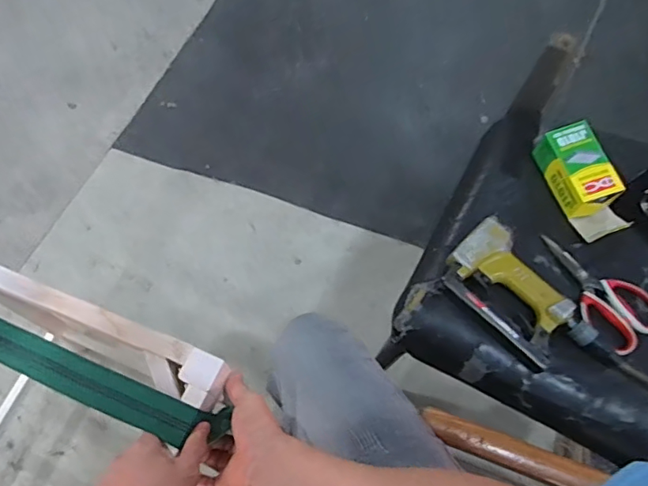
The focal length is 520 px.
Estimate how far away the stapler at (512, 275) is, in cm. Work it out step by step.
Edges: (472, 229), (575, 323)
Real span: about 19.0 cm
Apparent span = sqrt((575 - 472)^2 + (323 - 229)^2) = 139 px
Depth = focal length * real span / apparent span = 520 * 19.0 / 139 = 71.1 cm
